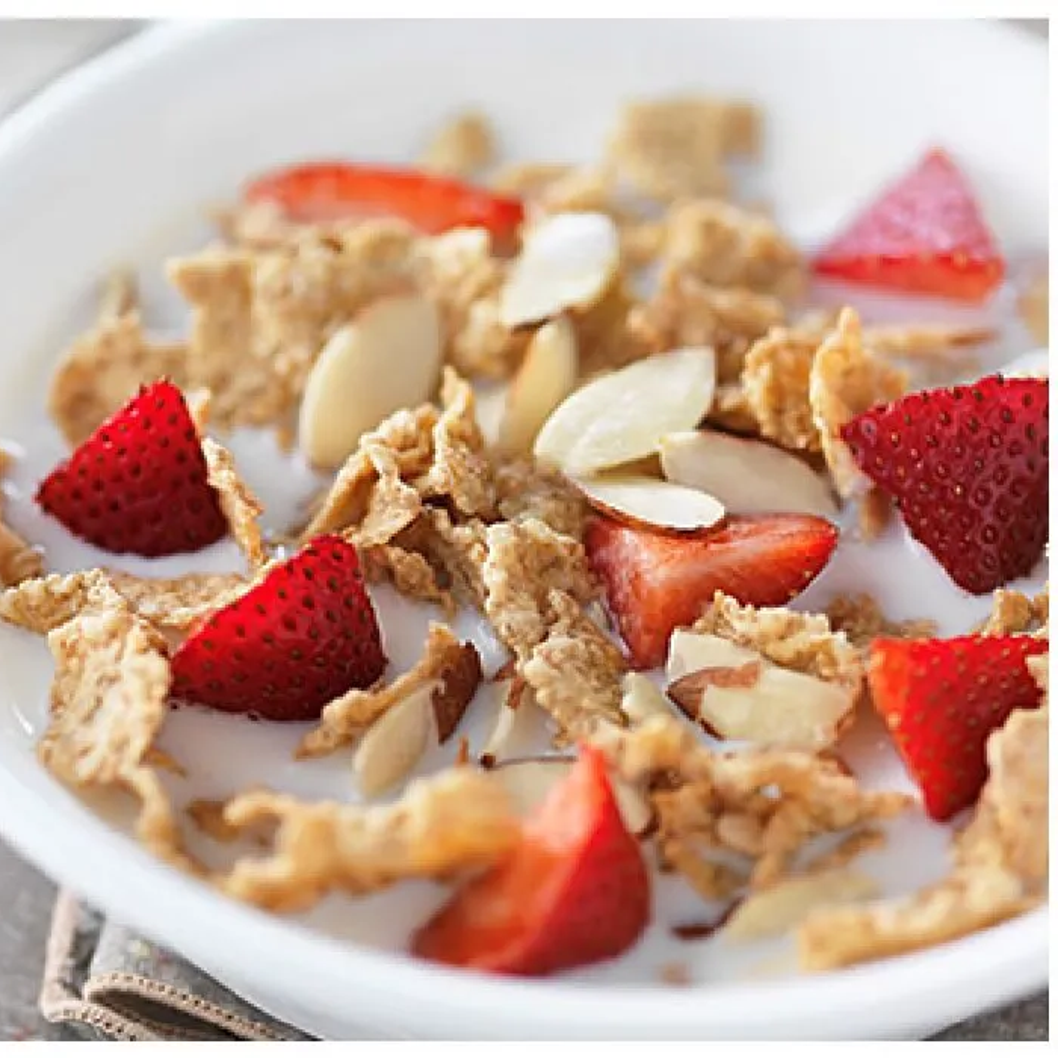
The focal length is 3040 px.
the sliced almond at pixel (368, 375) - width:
1.1 cm
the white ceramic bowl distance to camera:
35.2 cm
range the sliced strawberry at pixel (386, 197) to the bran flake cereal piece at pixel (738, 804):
10.0 cm
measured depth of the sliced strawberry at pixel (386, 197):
35.3 cm
